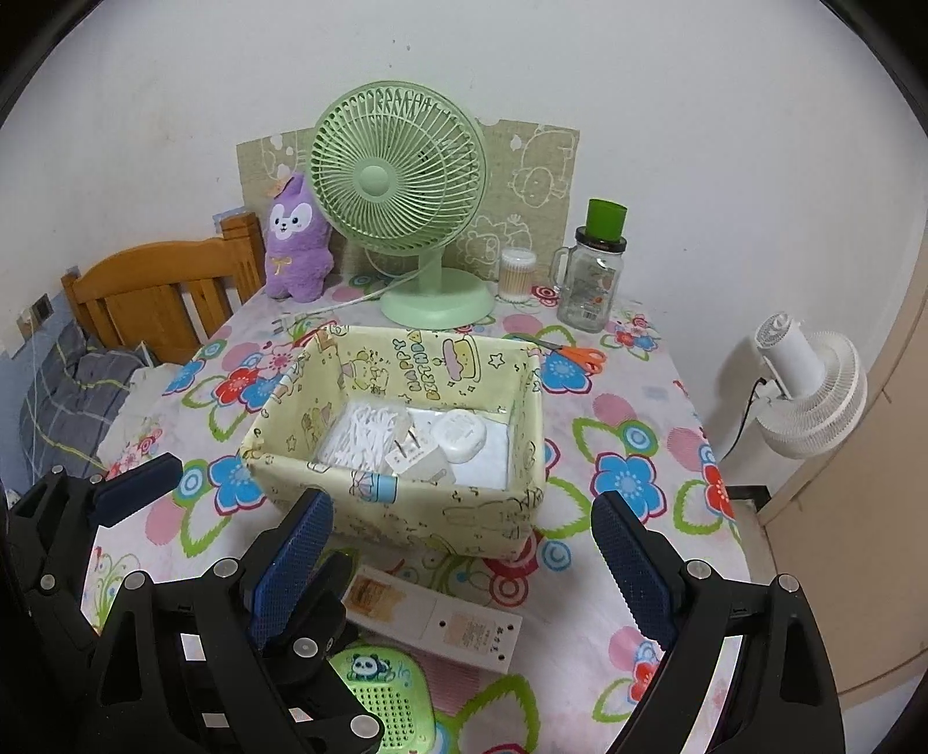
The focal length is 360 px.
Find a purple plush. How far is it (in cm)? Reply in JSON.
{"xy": [296, 244], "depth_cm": 48.6}
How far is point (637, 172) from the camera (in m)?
0.441
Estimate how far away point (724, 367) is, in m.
0.664
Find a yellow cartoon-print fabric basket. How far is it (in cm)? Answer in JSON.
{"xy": [406, 511], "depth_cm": 20.5}
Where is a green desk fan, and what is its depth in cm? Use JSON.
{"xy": [401, 192], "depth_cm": 32.2}
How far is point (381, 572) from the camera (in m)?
0.226
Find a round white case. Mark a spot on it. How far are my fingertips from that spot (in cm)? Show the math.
Where the fingertips would meet: at (464, 496), depth ≈ 12.9 cm
Round white case: at (461, 435), depth ≈ 31.2 cm
Ahead = object depth − fingertip depth = 31.2 − 12.9 = 18.3 cm
Right of the fingertips ≈ -0.1 cm
Down from the fingertips ≈ -0.3 cm
Distance = √(ahead² + right² + down²) = √(18.3² + (-0.1)² + (-0.3)²) = 18.3 cm
